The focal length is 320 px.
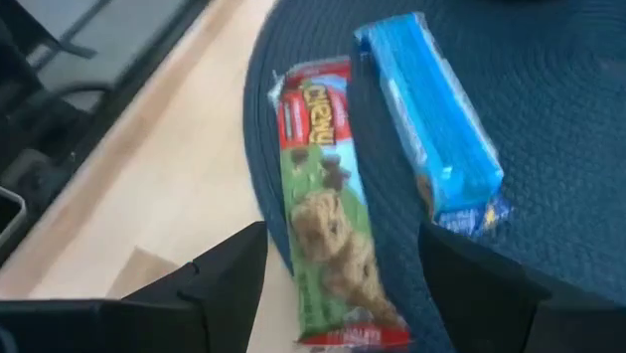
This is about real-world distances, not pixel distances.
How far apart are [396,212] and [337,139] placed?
0.131 feet

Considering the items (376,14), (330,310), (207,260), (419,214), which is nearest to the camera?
(207,260)

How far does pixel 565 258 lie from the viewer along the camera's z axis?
0.409ft

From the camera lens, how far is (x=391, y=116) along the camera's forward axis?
155mm

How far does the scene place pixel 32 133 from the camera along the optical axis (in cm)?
14.9

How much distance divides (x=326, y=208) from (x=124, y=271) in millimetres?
94

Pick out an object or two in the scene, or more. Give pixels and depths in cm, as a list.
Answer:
- bright blue wrapped granola bar (430, 115): 14.0 cm

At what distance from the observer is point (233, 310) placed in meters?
0.074

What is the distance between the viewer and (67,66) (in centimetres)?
20.4

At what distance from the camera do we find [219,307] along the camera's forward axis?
0.216 feet

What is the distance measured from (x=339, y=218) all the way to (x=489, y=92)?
0.108m

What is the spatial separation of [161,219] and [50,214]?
58mm

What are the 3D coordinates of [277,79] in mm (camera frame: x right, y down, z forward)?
(-19, -54, 179)

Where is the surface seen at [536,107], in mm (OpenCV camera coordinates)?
(110, -34, 158)

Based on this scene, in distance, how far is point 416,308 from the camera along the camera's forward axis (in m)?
0.120

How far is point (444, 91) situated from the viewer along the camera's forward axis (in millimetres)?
143

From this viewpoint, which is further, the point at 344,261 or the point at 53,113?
the point at 53,113
